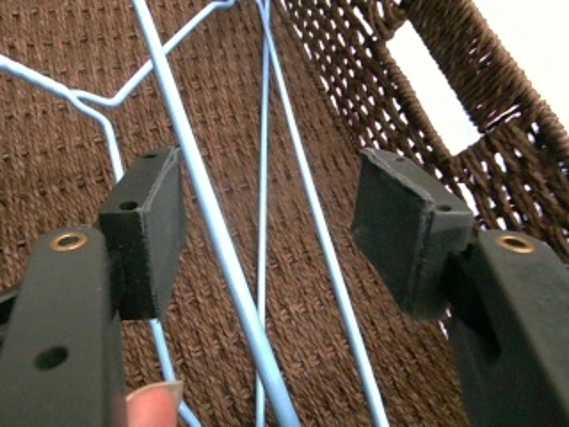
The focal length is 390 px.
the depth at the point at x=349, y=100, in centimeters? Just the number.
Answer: 27.4
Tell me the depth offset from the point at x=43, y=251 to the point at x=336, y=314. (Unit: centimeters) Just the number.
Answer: 15.8
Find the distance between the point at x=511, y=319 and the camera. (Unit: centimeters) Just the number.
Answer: 6.4
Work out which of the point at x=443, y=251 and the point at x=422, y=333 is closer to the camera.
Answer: point at x=443, y=251
